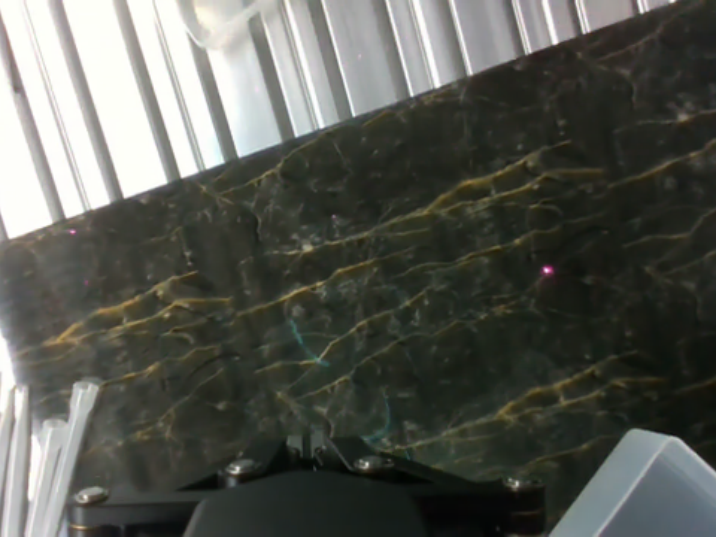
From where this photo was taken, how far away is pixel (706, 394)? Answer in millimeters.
472mm
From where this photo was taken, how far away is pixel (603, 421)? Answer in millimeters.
469mm
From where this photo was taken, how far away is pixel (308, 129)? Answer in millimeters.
441mm
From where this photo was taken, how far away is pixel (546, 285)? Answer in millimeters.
458mm
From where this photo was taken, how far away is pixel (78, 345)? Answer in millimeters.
441mm
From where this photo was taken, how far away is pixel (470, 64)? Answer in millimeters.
444mm
